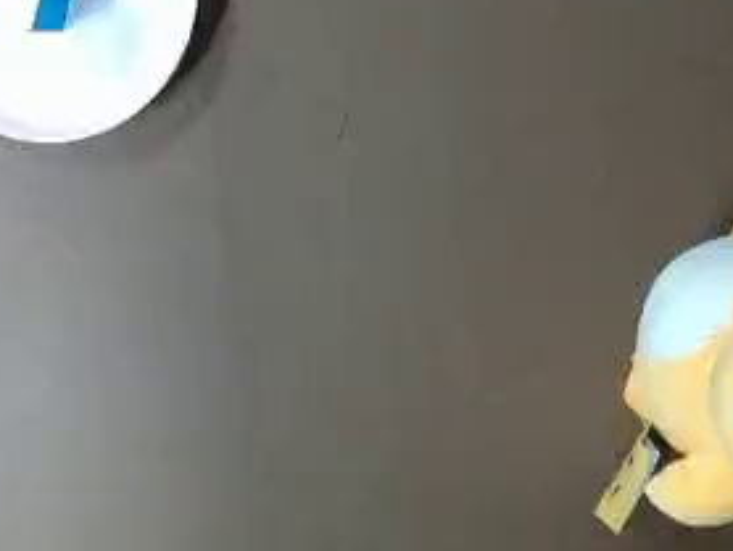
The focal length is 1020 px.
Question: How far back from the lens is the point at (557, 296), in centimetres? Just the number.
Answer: 62.4

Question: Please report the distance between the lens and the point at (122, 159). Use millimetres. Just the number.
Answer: 623

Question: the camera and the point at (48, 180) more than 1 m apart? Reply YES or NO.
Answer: NO

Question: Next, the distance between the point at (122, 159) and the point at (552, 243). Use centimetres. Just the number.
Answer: 26.7

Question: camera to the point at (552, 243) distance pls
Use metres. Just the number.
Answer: 0.619

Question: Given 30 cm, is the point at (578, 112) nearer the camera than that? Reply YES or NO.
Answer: NO

